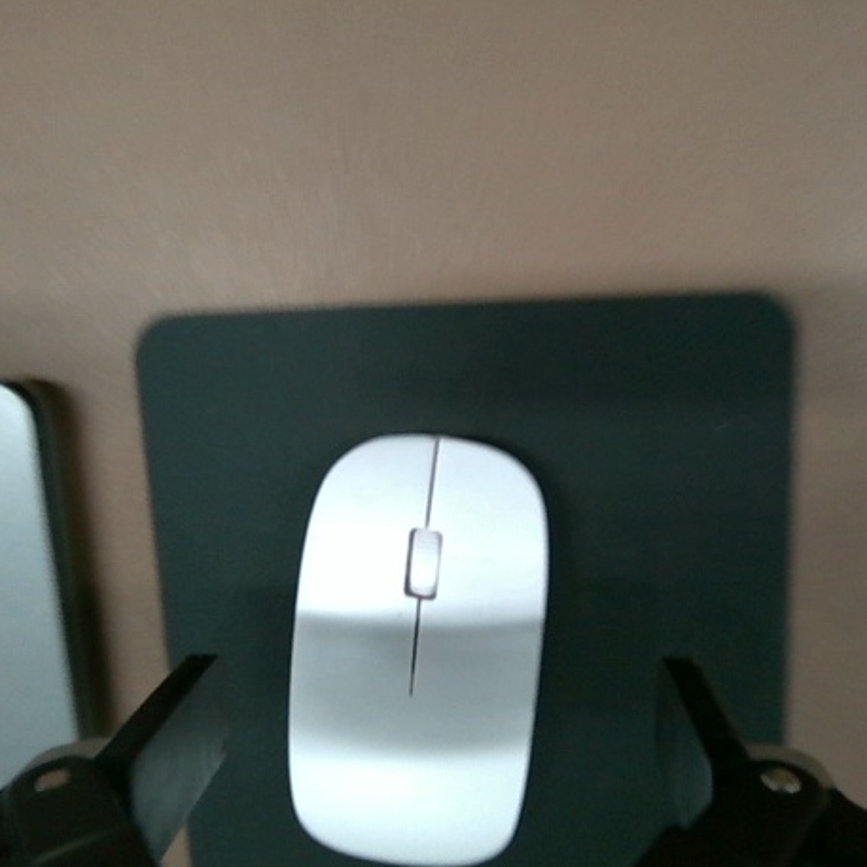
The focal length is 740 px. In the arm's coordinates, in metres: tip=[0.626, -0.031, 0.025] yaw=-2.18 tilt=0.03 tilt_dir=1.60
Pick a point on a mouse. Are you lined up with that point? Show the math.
Mouse: pixel (419, 642)
Going straight down, the gripper lands at: (445, 675)
Offset right in the picture: about -0.006 m
Offset up in the picture: about 0.008 m
Picture right, in the arm's axes = (cos(yaw), sin(yaw)) = (cos(-2.18), sin(-2.18)) = (-0.572, -0.820)
Picture up, in the arm's axes = (-sin(yaw), cos(yaw)) = (0.820, -0.572)
Move = offset right * picture right + offset up * picture up = -0.006 * (-0.572, -0.820) + 0.008 * (0.820, -0.572) = (0.010, 0.000) m
Goal = tip + move = (0.626, -0.031) + (0.010, 0.000) = (0.636, -0.031) m
Length of the move = sqrt(0.010^2 + 0.000^2) = 0.010 m
Lined up (within 0.02 m)? 0.010 < 0.02, so yes
